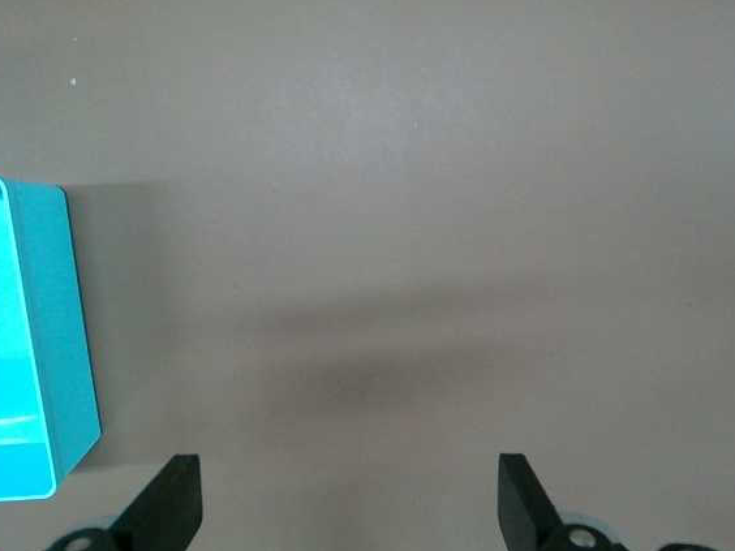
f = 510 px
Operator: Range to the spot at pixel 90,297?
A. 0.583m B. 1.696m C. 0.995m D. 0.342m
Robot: A. 0.583m
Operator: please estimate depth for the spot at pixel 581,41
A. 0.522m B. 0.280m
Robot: A. 0.522m
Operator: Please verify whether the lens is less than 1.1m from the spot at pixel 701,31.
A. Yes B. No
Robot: A. Yes
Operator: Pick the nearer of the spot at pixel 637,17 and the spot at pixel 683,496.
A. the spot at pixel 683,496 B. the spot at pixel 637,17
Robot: B. the spot at pixel 637,17
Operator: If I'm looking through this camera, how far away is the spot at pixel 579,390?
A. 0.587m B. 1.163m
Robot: A. 0.587m
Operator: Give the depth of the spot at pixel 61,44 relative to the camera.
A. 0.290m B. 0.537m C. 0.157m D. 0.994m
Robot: B. 0.537m
